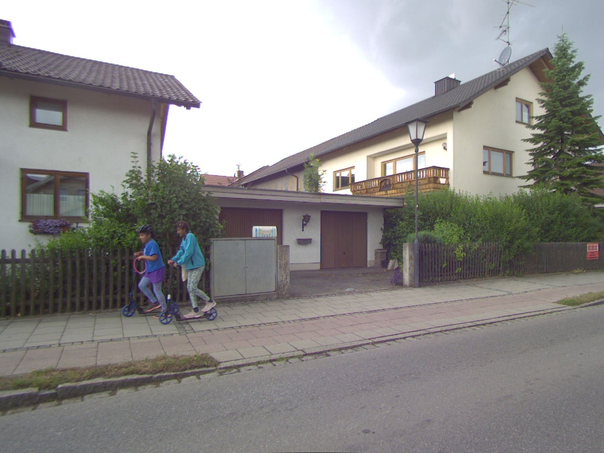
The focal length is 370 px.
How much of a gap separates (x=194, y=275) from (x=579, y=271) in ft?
43.6

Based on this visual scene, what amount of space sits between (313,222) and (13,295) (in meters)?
10.1

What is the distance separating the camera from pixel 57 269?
21.1 ft

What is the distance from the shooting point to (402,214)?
14.4 m

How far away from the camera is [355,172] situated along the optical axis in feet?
76.4

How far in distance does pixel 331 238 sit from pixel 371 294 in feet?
23.7

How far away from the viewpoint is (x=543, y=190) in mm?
14813

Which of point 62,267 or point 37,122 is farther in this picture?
point 37,122

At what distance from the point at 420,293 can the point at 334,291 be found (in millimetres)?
1971

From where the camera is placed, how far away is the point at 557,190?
53.6ft

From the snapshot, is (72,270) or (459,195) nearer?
(72,270)

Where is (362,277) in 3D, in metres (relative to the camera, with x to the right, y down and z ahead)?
(1.88, 1.50, 11.37)

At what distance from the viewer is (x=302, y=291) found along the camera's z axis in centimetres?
835

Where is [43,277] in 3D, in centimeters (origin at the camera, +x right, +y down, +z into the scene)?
(-418, 80, 621)

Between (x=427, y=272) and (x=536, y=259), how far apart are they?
5.10 m

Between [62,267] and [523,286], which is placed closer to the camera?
[62,267]

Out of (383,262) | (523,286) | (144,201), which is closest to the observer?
(144,201)

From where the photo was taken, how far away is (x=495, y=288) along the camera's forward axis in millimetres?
8948

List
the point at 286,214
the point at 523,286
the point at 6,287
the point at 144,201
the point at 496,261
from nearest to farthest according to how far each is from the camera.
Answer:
the point at 6,287 → the point at 144,201 → the point at 523,286 → the point at 496,261 → the point at 286,214

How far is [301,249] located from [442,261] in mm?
5832

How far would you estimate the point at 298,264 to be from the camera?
14.4 metres

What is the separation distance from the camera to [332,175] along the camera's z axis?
84.9ft

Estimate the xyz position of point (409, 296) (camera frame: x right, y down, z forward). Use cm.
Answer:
(234, 146, 798)
